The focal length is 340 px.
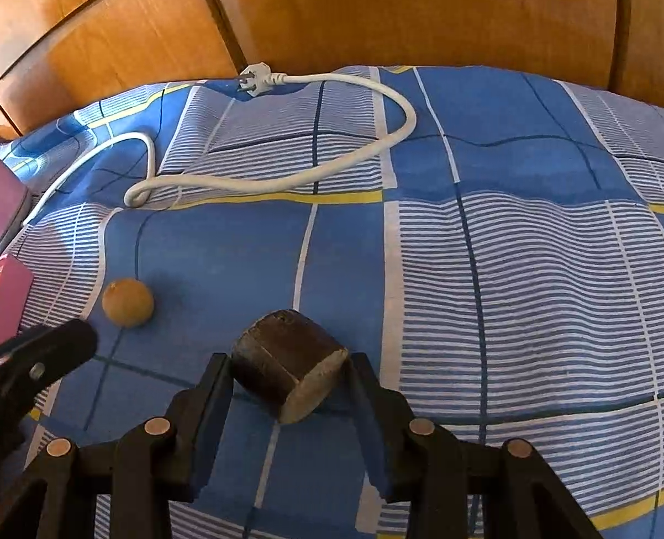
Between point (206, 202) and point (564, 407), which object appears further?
point (206, 202)

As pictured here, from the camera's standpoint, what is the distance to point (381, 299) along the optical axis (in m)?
0.139

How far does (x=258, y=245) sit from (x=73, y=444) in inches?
4.82

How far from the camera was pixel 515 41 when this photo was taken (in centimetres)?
22.1

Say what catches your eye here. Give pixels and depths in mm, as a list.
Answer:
- dark brown cut chunk (288,363): 101 mm

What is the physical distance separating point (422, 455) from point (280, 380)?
0.048 m

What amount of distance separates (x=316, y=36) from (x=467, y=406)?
0.293 metres

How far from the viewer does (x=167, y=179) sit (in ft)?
0.537

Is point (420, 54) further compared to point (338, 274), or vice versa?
point (420, 54)

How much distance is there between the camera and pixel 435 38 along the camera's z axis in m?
0.236

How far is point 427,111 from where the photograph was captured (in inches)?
8.06

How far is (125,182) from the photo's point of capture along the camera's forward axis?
0.228 meters

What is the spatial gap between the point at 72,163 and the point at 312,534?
0.420 metres

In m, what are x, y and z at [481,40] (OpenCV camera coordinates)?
(0.140, -0.199, 0.228)

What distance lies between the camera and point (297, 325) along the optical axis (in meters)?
0.111

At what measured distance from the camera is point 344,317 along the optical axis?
0.138 meters

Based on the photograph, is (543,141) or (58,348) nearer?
(58,348)

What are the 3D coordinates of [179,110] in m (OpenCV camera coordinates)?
(-0.133, -0.144, 0.257)
